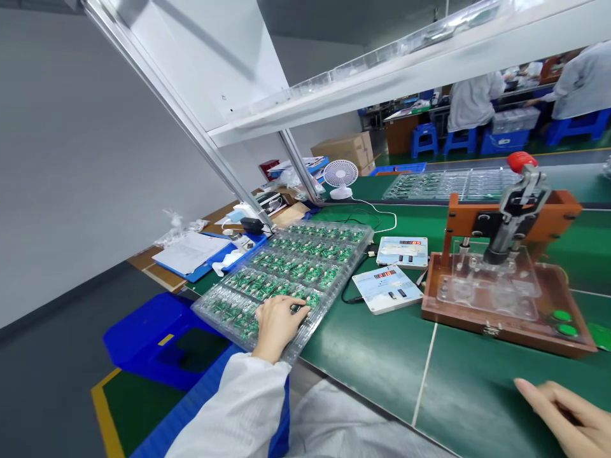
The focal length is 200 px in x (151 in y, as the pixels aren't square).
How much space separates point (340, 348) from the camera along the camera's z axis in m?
0.380

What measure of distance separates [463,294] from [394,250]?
21.2 centimetres

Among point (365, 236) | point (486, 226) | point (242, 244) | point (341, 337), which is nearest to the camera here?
point (486, 226)

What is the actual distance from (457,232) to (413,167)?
2.362 meters

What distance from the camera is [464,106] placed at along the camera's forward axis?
239.5 cm

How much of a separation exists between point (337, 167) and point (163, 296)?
4.096ft

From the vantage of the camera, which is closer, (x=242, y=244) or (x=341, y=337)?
(x=341, y=337)

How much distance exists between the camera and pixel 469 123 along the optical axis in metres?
2.470

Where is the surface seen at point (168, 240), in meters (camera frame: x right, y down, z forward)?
(-0.712, 0.083, 1.085)

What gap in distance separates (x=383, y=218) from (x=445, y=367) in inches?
21.45

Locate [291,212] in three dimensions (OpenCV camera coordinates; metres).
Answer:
(-0.064, -0.111, 1.010)

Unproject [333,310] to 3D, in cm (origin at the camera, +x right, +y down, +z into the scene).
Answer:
(6.5, 25.0, 45.9)

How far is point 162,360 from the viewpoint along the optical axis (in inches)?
37.09

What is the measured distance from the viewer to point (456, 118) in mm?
2509

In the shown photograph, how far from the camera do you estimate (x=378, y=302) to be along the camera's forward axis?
41.3 cm

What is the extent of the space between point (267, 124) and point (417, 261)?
0.548 meters

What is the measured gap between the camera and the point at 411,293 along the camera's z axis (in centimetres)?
40.9

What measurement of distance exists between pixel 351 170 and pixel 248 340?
85.8 cm

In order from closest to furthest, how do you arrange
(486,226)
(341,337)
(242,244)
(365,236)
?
(486,226) → (341,337) → (365,236) → (242,244)

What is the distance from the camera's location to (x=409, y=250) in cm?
50.7

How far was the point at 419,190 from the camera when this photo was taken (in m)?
0.817

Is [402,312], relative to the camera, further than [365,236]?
No

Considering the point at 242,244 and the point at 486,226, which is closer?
the point at 486,226
